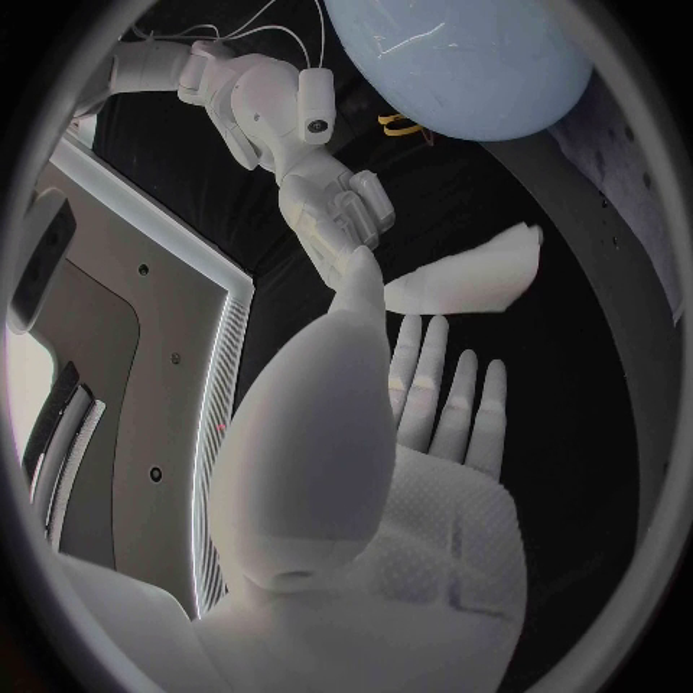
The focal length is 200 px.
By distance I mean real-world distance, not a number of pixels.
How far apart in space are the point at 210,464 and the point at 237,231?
4.174ft

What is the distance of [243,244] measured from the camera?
127.3 cm

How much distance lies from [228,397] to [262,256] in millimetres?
880

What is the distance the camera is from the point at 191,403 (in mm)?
1011

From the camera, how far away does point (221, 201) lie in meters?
0.971

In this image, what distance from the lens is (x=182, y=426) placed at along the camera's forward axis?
0.934 m

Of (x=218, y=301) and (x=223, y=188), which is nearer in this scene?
(x=223, y=188)

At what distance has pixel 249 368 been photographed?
1.197 metres

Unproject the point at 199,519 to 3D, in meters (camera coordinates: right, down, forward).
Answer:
(-0.898, 0.831, 0.800)

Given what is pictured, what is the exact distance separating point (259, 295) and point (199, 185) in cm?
77.3

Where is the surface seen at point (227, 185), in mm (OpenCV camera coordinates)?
(-734, -780, 897)

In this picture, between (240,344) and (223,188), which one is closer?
(223,188)

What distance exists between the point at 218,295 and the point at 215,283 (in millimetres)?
78

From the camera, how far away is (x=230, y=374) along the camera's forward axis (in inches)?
49.34

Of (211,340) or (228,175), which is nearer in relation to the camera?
(228,175)

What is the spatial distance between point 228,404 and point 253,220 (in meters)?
1.024

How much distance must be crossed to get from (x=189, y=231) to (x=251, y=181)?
62.1cm

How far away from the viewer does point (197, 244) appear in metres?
1.112

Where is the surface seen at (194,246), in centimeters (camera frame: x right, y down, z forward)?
(-112.7, -58.7, 109.3)

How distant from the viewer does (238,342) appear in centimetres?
135.0

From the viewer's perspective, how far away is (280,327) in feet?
3.474
